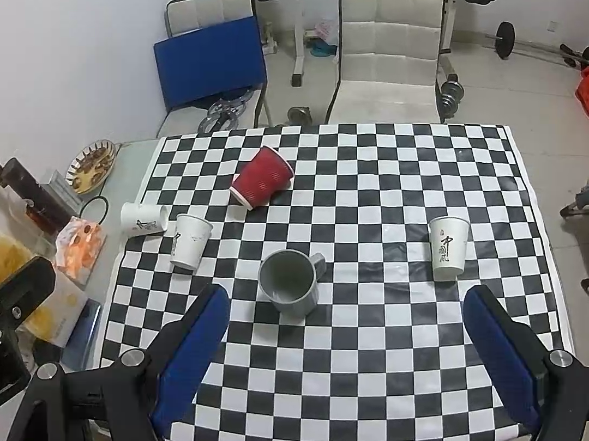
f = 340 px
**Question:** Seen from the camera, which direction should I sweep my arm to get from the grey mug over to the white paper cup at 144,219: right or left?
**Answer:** Left

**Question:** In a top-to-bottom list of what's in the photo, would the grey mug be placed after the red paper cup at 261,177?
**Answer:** Yes

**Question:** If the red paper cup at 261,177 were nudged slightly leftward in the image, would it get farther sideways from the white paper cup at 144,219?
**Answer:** No

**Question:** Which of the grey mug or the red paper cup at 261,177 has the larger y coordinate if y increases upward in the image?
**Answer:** The red paper cup

